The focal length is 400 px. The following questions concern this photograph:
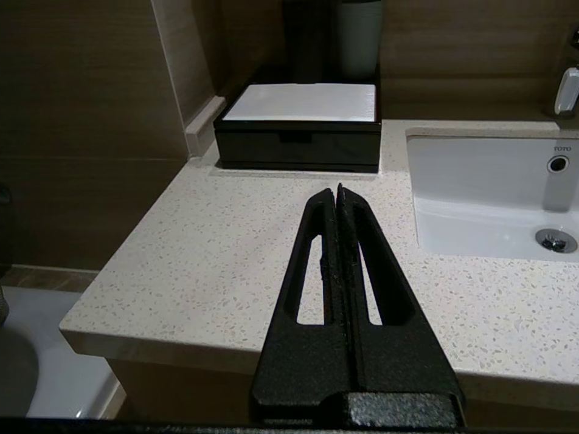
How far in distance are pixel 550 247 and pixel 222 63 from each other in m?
0.62

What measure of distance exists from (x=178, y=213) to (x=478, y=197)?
19.20 inches

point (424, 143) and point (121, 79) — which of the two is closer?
point (121, 79)

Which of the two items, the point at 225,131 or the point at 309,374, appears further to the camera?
the point at 225,131

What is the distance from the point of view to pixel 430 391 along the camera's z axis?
0.07 m

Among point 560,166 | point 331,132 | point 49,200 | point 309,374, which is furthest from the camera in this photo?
point 49,200

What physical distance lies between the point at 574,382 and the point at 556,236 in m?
0.41

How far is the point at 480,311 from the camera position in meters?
0.33

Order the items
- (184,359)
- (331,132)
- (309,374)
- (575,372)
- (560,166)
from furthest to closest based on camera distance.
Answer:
(560,166)
(331,132)
(184,359)
(575,372)
(309,374)

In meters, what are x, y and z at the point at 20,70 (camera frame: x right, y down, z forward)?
(-0.373, -0.203, 0.560)

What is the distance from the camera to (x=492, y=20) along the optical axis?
1.983 feet

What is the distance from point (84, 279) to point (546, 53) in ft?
3.01

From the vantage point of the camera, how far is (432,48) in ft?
2.12

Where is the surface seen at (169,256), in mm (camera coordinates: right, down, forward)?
(-125, 42, 416)

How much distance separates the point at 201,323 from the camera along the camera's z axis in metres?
0.34

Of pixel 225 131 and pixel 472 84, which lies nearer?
pixel 225 131

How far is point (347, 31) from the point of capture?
590 mm

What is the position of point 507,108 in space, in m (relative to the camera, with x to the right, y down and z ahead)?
(0.363, -0.181, 0.642)

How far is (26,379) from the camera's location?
2.164 feet

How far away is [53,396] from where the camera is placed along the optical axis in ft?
1.83

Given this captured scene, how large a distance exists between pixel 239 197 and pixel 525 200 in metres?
0.48

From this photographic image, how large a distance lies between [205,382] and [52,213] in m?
0.51

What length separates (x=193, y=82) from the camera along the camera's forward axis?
58.9cm
